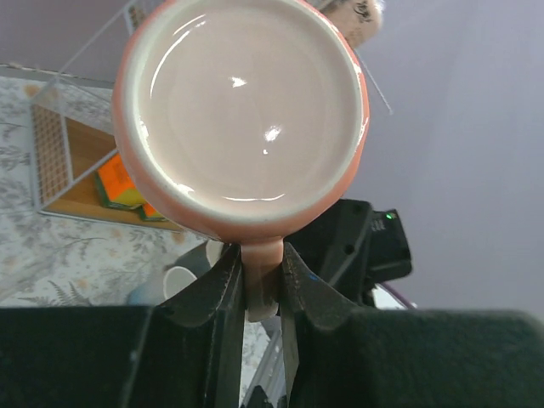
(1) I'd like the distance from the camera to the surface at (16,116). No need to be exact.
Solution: 51 cm.
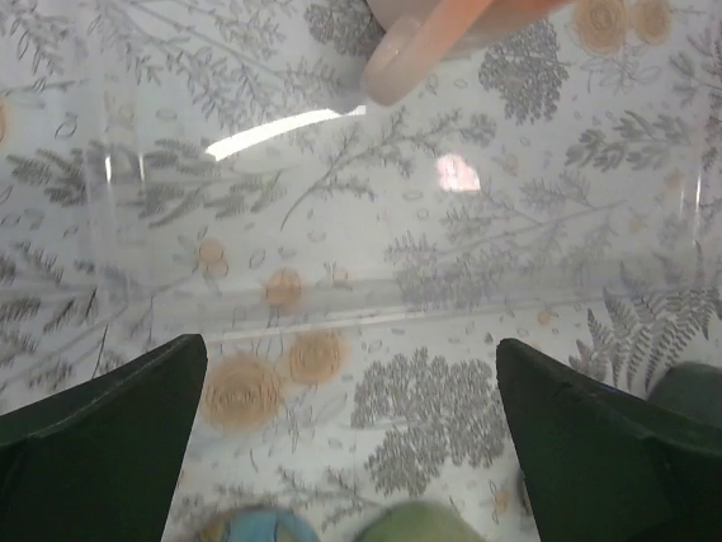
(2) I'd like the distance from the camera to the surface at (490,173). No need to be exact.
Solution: 28 cm.
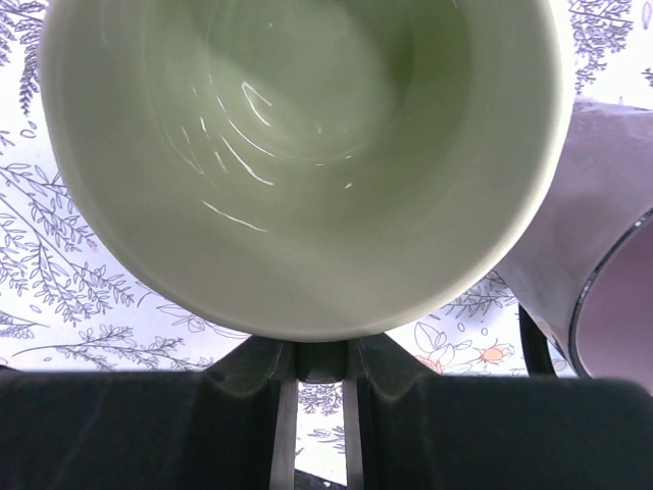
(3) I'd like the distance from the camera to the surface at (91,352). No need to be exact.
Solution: 21 cm.
